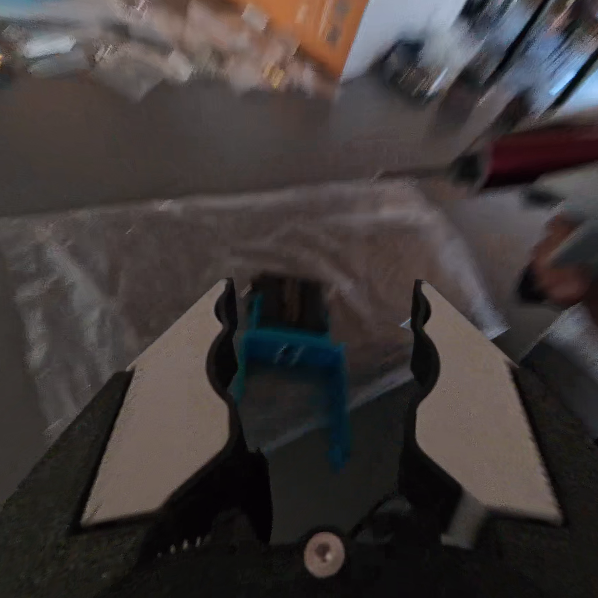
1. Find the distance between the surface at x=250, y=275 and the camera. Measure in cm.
24.7 cm
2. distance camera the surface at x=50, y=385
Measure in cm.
18.1 cm
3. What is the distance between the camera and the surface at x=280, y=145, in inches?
13.1 in
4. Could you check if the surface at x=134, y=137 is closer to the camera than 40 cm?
yes
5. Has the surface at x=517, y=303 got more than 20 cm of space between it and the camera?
yes
